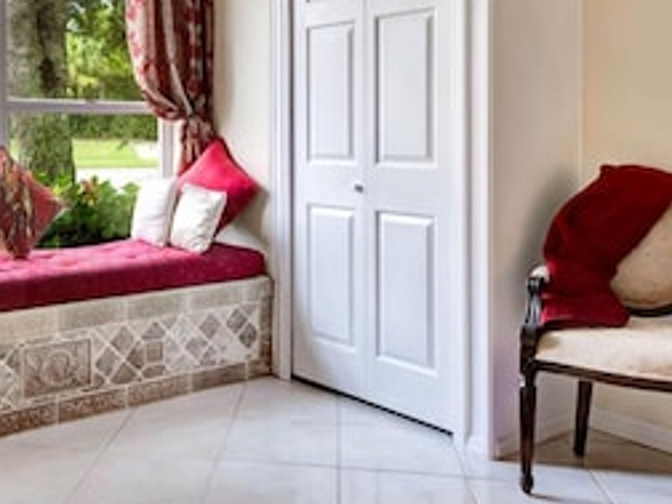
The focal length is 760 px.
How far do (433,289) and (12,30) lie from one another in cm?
222

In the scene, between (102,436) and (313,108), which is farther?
(313,108)

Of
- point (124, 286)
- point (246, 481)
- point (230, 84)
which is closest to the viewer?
point (246, 481)

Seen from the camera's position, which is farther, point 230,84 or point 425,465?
point 230,84

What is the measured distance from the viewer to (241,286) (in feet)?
11.8

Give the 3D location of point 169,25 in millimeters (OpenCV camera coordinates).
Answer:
(-837, -1133, 3604)

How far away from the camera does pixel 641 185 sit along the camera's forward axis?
292 centimetres

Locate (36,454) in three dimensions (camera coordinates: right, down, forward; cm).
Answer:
(-109, 73, 269)

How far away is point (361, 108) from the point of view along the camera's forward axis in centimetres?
324

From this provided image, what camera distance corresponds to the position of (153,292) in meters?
3.25

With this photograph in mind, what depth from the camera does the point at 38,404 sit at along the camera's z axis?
115 inches

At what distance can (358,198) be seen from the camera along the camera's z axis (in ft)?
10.9

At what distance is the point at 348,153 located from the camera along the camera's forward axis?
3.34 metres

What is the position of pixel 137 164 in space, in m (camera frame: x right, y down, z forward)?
(-1.05, -0.46, 3.85)

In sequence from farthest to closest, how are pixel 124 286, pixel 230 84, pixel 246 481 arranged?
1. pixel 230 84
2. pixel 124 286
3. pixel 246 481

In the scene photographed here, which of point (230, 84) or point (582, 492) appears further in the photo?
point (230, 84)

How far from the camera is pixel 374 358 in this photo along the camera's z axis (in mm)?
3358

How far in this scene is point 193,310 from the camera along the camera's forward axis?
339cm

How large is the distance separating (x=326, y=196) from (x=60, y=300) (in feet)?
4.12

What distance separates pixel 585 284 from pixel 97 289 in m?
1.84

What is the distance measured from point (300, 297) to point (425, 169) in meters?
0.95

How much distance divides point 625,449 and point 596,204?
3.04 ft

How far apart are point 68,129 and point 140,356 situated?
46.8 inches
